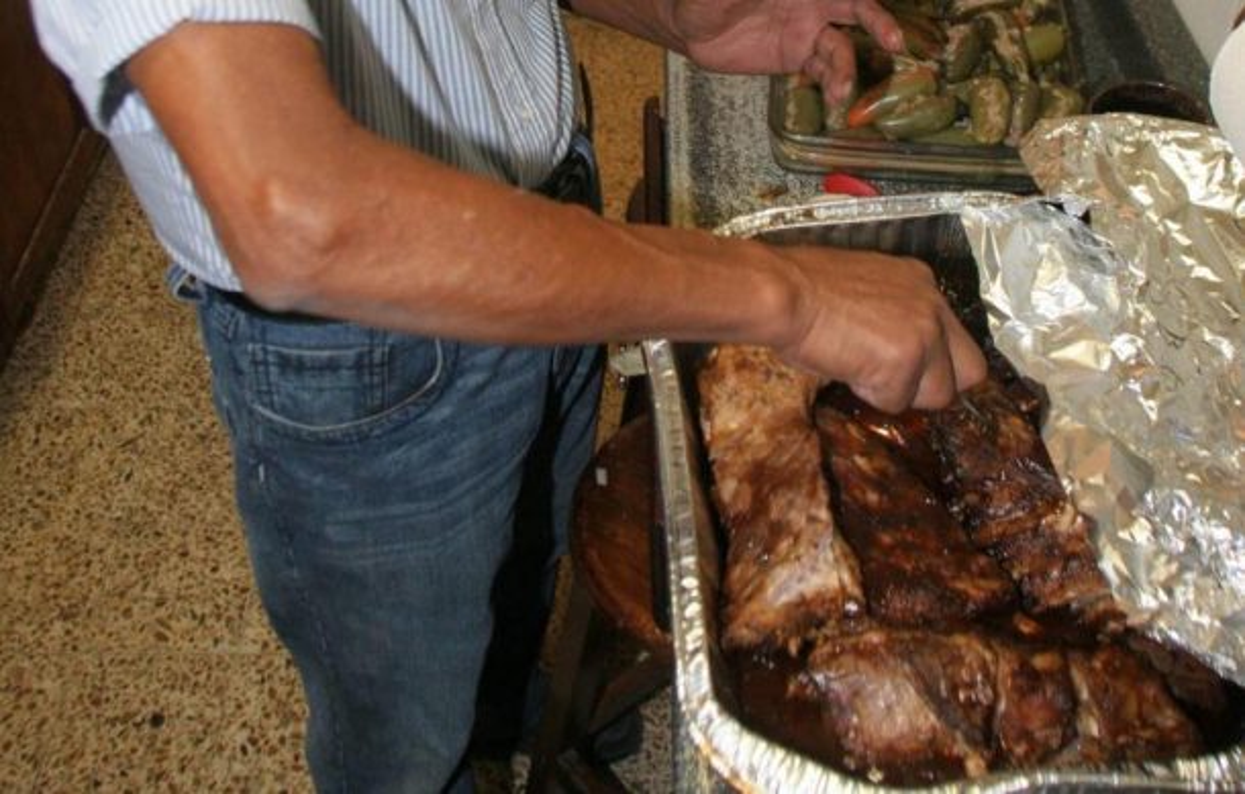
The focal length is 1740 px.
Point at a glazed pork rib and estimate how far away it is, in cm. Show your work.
Position in the image: (986, 703)
Edges: (790, 686), (1194, 727)
Size in the image = sqrt((1194 - 790)**2 + (727 - 686)**2) = 406 px
Actual size ~ 20.6 cm
Distance from the camera = focal length * actual size / size in the image = 1740 * 20.6 / 406 = 88.3 cm
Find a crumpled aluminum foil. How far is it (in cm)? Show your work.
Position in the image: (1137, 356)
Edges: (1092, 119), (1223, 674)
Size in the image = sqrt((1223 - 1092)**2 + (674 - 119)**2) = 570 px
Actual size ~ 32.9 cm
Distance from the camera = focal length * actual size / size in the image = 1740 * 32.9 / 570 = 100.4 cm
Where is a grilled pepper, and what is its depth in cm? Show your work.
Position in the image: (890, 94)
Edges: (848, 119), (931, 70)
Size in the image = sqrt((931 - 848)**2 + (119 - 70)**2) = 96 px
Actual size ~ 7.3 cm
Distance from the camera = focal length * actual size / size in the image = 1740 * 7.3 / 96 = 132.3 cm
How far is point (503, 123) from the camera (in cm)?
96.2
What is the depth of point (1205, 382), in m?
0.989
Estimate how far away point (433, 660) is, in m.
1.113
